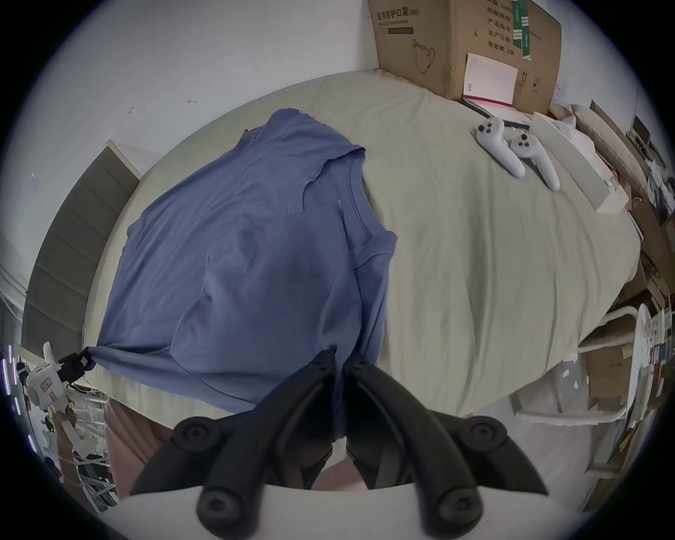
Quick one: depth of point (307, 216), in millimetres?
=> ~211mm.
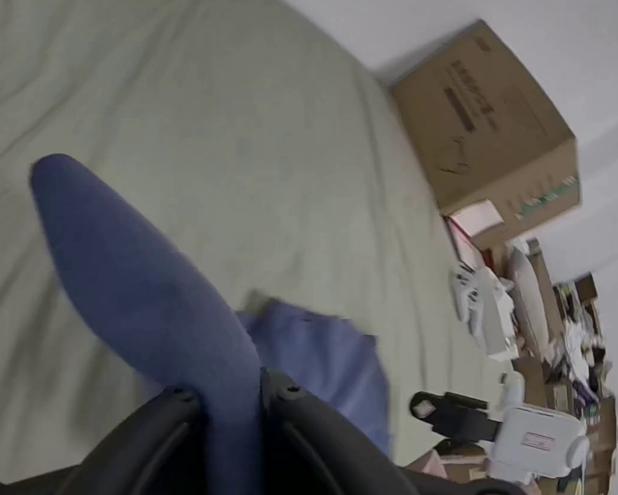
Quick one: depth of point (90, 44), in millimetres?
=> ~289mm.
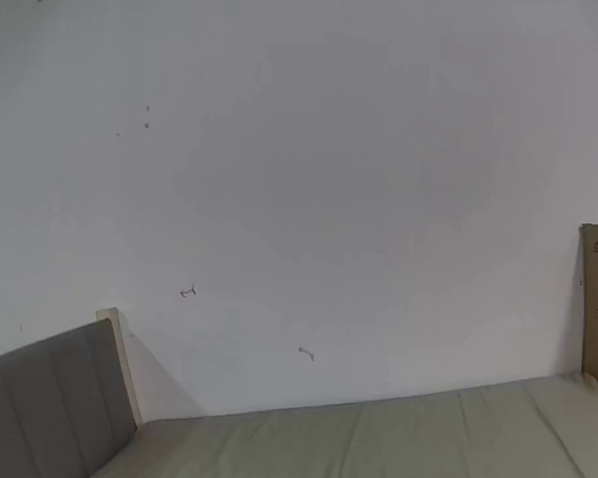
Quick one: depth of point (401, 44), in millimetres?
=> ~1074mm.
